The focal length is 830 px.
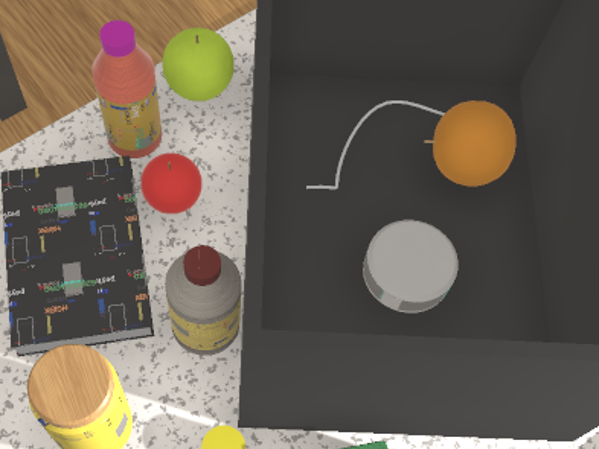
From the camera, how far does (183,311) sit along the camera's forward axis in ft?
2.21

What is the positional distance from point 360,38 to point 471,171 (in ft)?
0.59

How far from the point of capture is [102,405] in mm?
597

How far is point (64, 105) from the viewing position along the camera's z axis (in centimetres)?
176.9

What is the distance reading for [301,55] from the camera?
2.893ft

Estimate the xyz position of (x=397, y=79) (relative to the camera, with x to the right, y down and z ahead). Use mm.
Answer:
(104, -155, 917)

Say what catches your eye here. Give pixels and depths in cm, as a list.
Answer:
- bottle (203, 300): 66.5 cm
- jar (80, 402): 59.5 cm

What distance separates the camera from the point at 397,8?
82.1cm

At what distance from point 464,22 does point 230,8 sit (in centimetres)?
117.4

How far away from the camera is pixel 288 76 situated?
0.91 m

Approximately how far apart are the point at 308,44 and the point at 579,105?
274 mm

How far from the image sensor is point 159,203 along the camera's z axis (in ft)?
2.58

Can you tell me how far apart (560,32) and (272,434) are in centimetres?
46.6

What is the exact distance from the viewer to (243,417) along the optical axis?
69.6cm

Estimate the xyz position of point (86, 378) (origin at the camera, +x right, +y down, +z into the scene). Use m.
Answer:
(-0.160, 0.115, 0.604)
